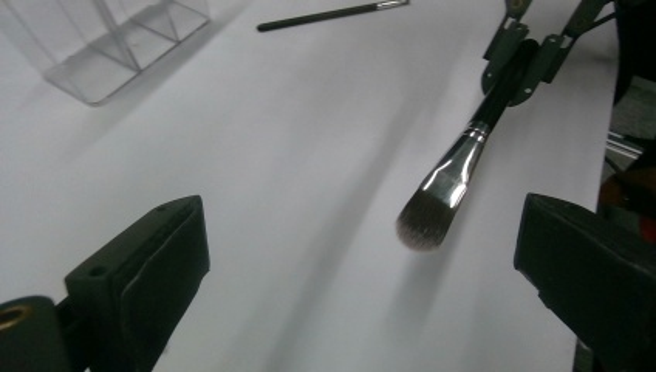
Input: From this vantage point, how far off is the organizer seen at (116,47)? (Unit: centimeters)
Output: Around 22.5 centimeters.
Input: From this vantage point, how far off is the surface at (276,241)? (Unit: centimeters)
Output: Around 19.4 centimeters.
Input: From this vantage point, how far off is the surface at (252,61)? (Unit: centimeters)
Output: Around 26.8 centimeters.
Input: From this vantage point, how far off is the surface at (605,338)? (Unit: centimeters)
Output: Around 6.7 centimeters.
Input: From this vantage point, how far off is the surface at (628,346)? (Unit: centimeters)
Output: Around 6.2 centimeters.
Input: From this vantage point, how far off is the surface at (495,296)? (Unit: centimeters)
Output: Around 18.6 centimeters.
